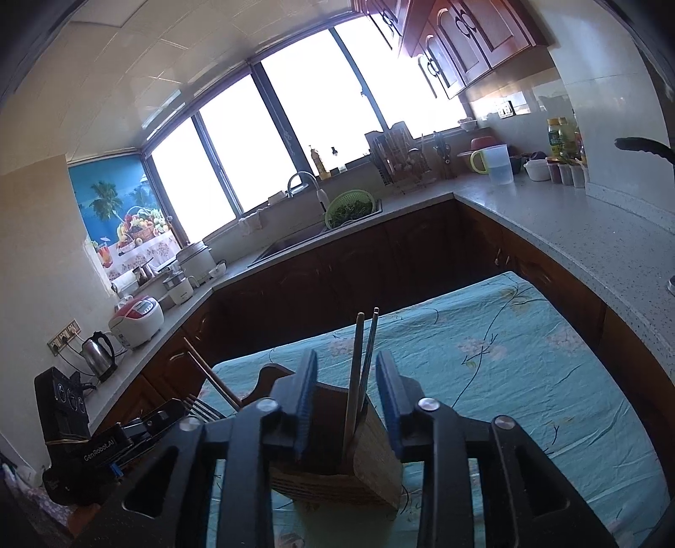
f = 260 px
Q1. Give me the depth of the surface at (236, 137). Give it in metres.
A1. About 1.698 m

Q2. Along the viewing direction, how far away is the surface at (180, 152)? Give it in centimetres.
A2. About 174.4 cm

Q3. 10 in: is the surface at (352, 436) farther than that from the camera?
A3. No

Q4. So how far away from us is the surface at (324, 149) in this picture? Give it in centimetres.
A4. About 170.2 cm

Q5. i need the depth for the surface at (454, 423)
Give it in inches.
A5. About 2.5 in

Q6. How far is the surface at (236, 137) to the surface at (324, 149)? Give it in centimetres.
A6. About 74.1 cm

